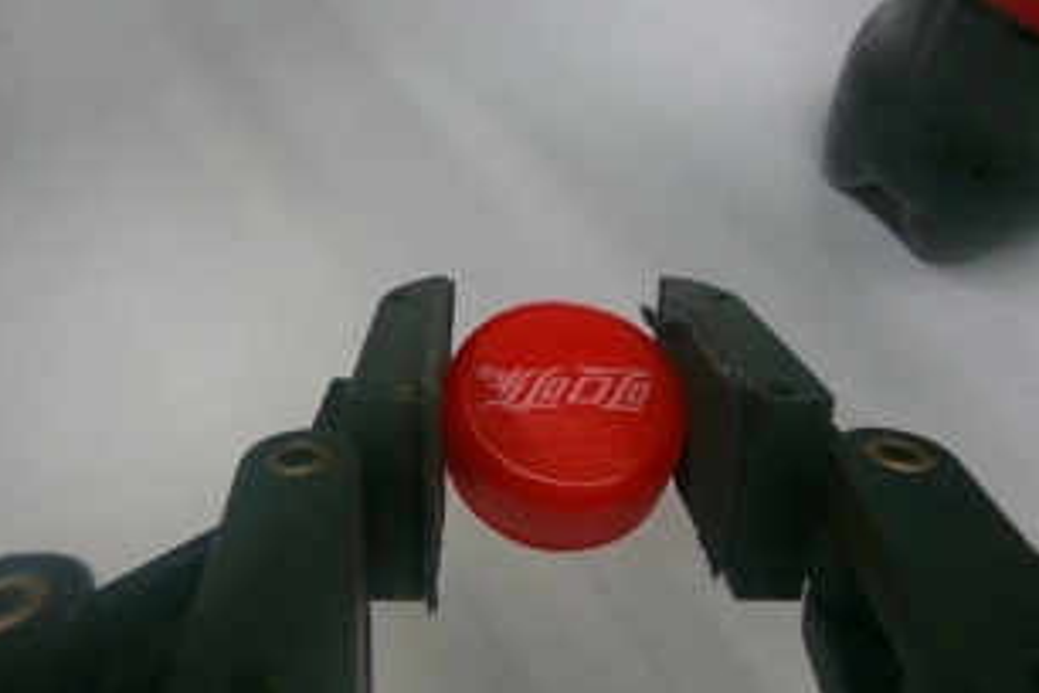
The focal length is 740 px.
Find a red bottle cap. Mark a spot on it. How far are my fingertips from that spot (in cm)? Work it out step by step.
Where the fingertips would meet: at (546, 338), depth ~ 11.2 cm
Red bottle cap: at (561, 429), depth ~ 8.3 cm
Forward = object depth - fingertip depth = 8.3 - 11.2 = -2.9 cm
Right of the fingertips ~ -0.1 cm
Down from the fingertips ~ 0.9 cm
Total distance = sqrt(forward**2 + right**2 + down**2) = sqrt((-2.9)**2 + (-0.1)**2 + 0.9**2) = 3.0 cm
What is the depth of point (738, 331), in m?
0.086
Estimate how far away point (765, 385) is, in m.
0.074
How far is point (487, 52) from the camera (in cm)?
20.6
